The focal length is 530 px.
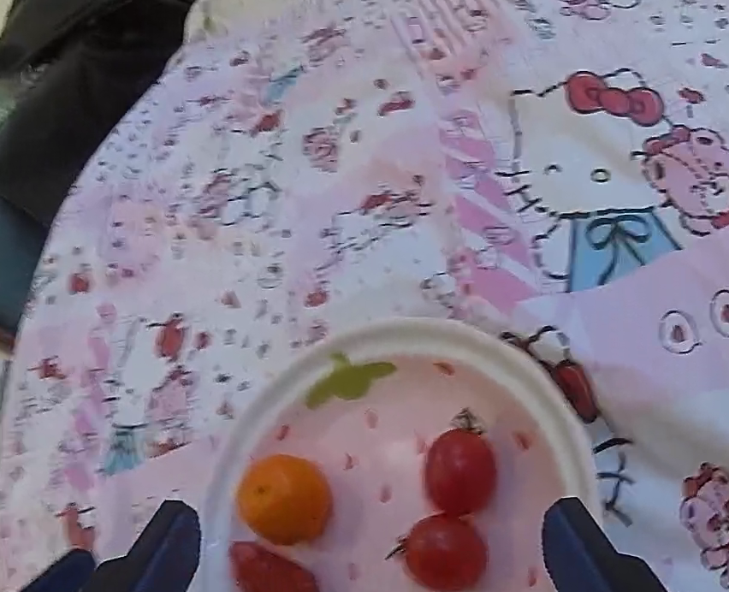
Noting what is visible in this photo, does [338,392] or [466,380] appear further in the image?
[338,392]

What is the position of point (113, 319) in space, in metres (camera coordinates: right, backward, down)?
(-0.214, -0.414, 0.015)

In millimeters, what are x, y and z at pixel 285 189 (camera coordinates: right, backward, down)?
(-58, -381, -79)

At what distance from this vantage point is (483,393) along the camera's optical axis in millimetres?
214

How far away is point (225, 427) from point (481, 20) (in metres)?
0.321

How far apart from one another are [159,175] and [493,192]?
378mm

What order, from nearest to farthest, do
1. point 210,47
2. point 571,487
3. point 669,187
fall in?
1. point 571,487
2. point 669,187
3. point 210,47

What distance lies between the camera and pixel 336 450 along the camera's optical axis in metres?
0.254

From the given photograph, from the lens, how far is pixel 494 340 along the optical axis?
208 millimetres

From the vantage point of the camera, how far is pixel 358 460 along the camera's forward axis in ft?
0.807

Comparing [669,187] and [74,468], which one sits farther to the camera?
[74,468]

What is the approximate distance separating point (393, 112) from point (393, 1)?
0.572ft

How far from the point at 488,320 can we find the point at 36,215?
0.563 meters

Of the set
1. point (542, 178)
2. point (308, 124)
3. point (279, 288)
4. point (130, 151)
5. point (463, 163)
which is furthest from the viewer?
point (130, 151)

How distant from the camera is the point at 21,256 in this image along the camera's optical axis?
0.527 metres

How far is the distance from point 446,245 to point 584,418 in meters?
0.111

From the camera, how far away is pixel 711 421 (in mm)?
147

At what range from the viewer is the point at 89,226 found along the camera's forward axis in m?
0.476

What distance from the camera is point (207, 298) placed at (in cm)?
36.2

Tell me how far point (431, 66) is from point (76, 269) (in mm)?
364

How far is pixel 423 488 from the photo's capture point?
0.200 meters

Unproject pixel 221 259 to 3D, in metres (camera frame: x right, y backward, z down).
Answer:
(-0.105, -0.378, -0.028)

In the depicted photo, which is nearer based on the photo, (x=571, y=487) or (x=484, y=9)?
(x=571, y=487)
